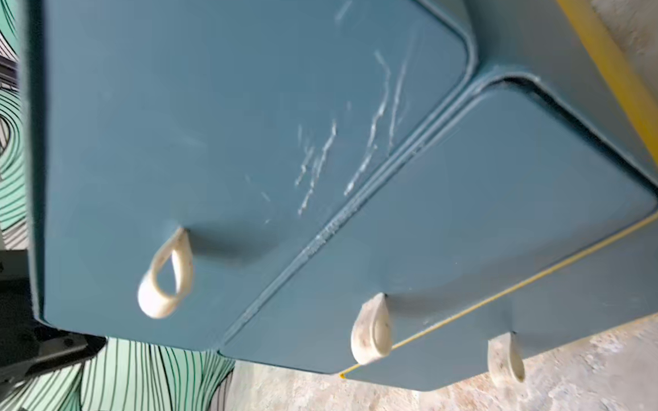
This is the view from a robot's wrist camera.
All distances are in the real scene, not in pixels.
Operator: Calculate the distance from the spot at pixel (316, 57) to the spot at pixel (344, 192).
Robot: 0.033m
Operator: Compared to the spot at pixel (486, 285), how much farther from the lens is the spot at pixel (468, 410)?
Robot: 0.093m
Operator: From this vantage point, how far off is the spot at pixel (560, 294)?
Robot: 0.131m
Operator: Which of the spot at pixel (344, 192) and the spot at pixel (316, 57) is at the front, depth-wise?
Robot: the spot at pixel (316, 57)
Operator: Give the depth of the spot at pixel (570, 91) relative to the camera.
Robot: 0.076m
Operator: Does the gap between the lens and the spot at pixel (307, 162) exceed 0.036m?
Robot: yes
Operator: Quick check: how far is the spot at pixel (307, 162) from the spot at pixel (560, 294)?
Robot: 0.105m
